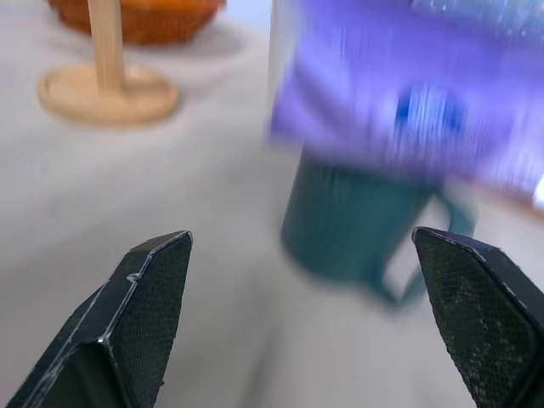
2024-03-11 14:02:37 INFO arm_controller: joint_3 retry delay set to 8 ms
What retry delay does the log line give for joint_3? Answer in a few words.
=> 8 ms
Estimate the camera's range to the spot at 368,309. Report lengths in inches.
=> 7.1
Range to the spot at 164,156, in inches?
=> 10.5
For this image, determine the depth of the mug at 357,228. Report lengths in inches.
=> 6.7
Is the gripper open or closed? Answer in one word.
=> Open
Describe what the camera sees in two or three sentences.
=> Two dark gripper fingers reach in over a pale surface, with a dark teal mug beyond them and a shiny purple packet covering its top. A round wooden base with an upright post stands at the upper left, with something orange behind it. Much of the background is blurry.
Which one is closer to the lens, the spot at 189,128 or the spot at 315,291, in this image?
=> spot at 315,291
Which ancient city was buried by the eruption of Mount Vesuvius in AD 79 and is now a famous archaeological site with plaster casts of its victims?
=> The city was Pompeii.
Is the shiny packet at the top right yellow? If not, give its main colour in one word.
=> Purple
